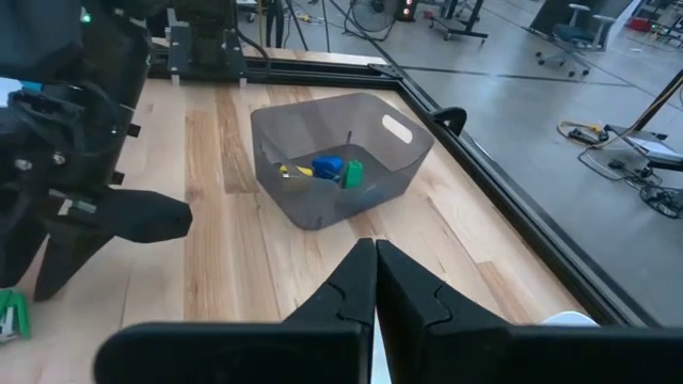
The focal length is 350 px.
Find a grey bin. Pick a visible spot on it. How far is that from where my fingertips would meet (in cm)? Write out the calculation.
Where the fingertips would meet: pixel (374, 253), depth ~ 10.9 cm
Grey bin: pixel (339, 126), depth ~ 50.2 cm
Ahead = object depth - fingertip depth = 50.2 - 10.9 = 39.3 cm
Right of the fingertips ~ -1.2 cm
Down from the fingertips ~ -11.6 cm
Straight-line distance = sqrt(ahead**2 + right**2 + down**2) = sqrt(39.3**2 + (-1.2)**2 + (-11.6)**2) = 41.0 cm
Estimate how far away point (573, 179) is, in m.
2.46
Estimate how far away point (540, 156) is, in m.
2.62
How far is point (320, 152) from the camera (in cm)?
50.0
